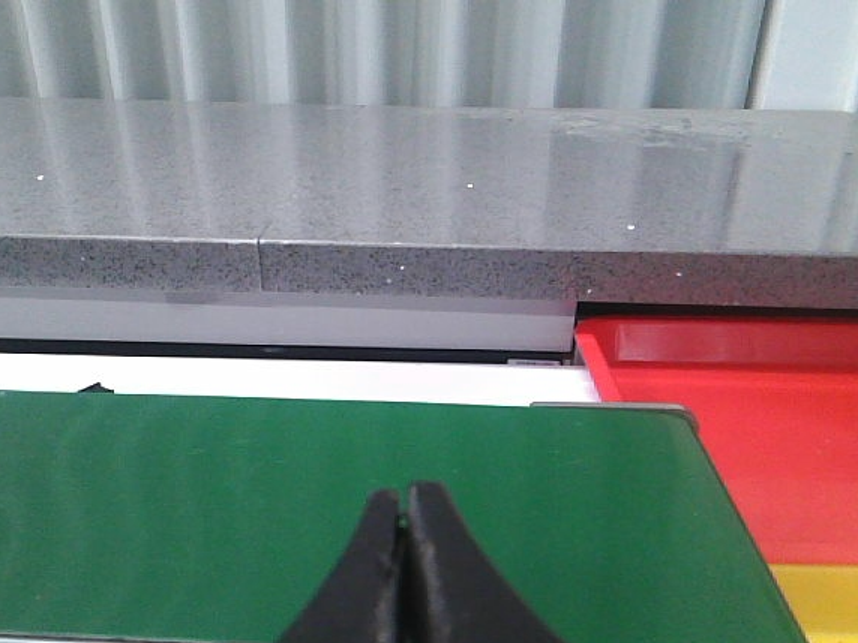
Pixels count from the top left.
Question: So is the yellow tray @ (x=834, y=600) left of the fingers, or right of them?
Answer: Right, I think.

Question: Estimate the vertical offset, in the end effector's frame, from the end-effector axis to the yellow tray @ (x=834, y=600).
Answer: Move 14.4 centimeters down.

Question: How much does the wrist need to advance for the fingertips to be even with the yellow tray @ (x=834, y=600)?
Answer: Roughly 16.3 centimeters ahead of the tips.

